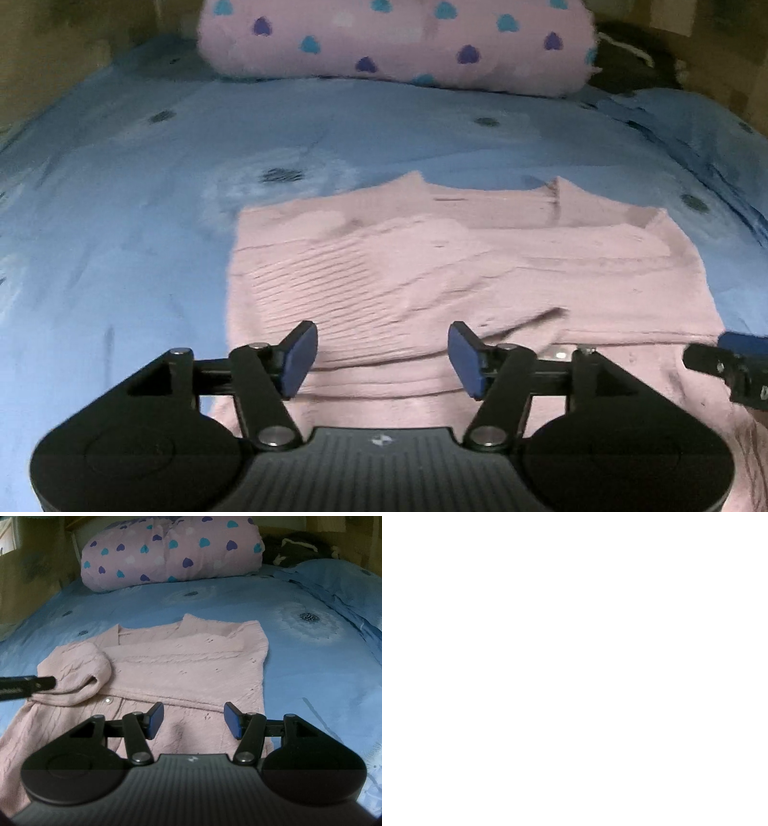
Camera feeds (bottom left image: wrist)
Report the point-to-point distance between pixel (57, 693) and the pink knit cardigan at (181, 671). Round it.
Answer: ~0.21 meters
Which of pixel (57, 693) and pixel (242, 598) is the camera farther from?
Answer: pixel (242, 598)
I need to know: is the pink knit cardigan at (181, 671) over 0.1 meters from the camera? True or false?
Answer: true
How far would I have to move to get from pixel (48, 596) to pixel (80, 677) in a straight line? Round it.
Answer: ~1.27 meters
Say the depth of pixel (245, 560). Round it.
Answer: ~0.59 meters
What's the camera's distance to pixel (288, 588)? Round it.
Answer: ~0.52 meters
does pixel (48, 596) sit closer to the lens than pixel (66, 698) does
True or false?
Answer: false
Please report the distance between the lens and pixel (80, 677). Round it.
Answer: ~0.23 meters
